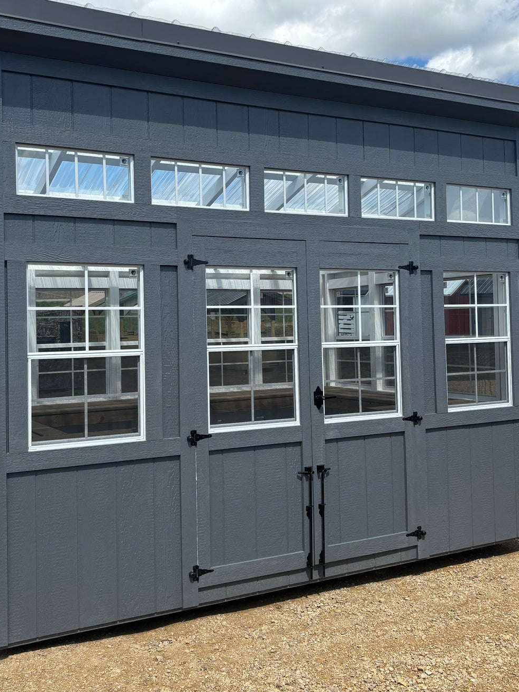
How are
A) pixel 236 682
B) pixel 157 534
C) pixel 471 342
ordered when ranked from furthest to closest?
pixel 471 342 → pixel 157 534 → pixel 236 682

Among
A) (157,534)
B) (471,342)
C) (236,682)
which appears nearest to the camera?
(236,682)

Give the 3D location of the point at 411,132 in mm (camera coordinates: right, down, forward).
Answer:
(1230, -1737, 5352)

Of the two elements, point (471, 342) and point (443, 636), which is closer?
point (443, 636)

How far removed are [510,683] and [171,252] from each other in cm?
314

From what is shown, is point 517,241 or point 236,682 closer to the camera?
point 236,682

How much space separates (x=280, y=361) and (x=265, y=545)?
4.17ft

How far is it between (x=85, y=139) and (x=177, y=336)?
1.39 m

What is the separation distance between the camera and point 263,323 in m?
4.65

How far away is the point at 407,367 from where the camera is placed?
522 centimetres

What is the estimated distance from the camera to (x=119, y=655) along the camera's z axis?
4001mm

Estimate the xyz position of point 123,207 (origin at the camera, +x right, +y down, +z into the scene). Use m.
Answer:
(-0.87, -0.89, 4.16)

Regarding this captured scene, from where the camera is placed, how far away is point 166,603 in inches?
171

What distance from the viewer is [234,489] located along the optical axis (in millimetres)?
4552

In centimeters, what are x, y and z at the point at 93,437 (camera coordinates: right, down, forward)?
(-104, 57, 413)

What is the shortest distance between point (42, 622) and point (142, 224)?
2.51m

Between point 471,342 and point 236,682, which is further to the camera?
point 471,342

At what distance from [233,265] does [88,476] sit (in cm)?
167

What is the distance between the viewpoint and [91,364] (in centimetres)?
407

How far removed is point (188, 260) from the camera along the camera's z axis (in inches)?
172

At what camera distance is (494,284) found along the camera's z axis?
578 cm

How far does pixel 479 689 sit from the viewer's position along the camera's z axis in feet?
12.0

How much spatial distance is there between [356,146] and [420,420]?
7.18ft
